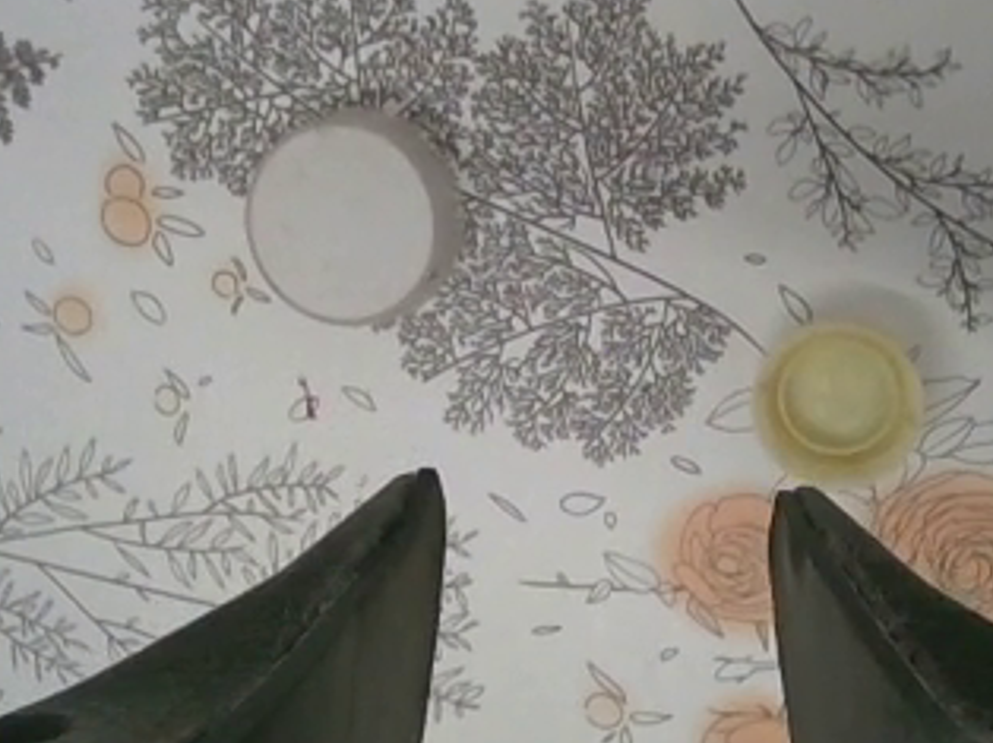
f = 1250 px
<question>Quick check: width of the white cap? Report lengths in cm.</question>
<answer>4</answer>
<question>How far off is the white cap from whoever took this picture? Report lengths in cm.</question>
<answer>23</answer>
